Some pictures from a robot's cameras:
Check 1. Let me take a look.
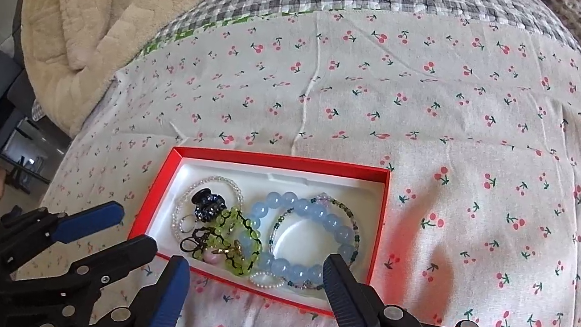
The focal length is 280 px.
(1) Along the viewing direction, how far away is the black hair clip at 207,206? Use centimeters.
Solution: 19.8
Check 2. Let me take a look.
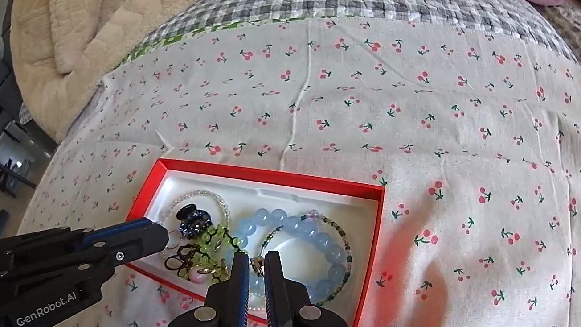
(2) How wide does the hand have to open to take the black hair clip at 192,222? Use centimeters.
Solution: 2.3
